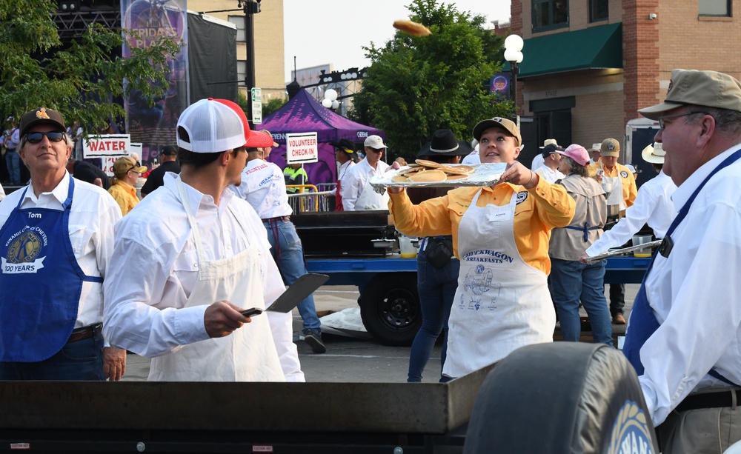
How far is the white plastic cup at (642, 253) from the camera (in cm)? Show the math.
Edges: (642, 234), (642, 257)
Physical span ~ 19.8 cm
Span in pixels = 257 - 234 = 23 px
Focal length ~ 930 px
Distance from the camera = focal length * physical span / span in pixels = 930 * 19.8 / 23 = 800.6 cm
